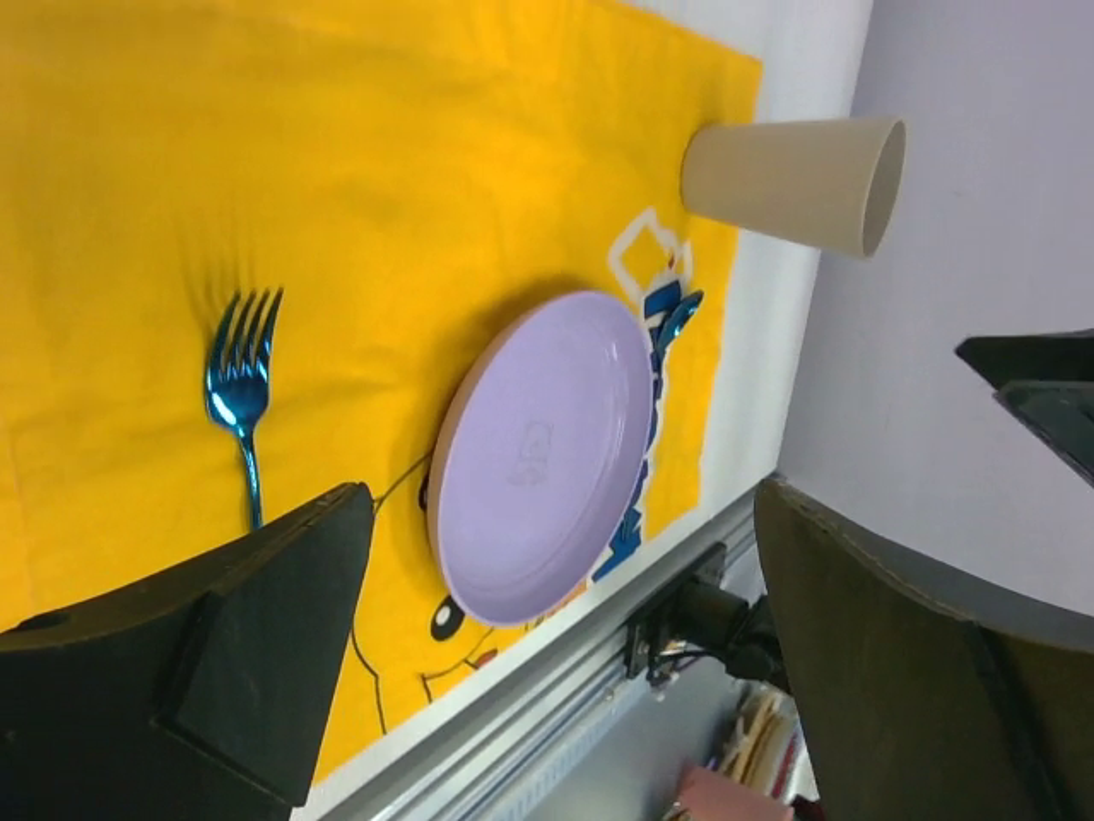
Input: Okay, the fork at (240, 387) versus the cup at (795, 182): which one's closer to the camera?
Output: the fork
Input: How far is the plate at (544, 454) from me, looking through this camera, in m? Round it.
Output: 0.41 metres
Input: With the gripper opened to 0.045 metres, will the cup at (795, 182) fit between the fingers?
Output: no
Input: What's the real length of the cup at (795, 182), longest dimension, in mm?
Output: 142 millimetres
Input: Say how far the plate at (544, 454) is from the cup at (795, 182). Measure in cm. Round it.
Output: 23 centimetres
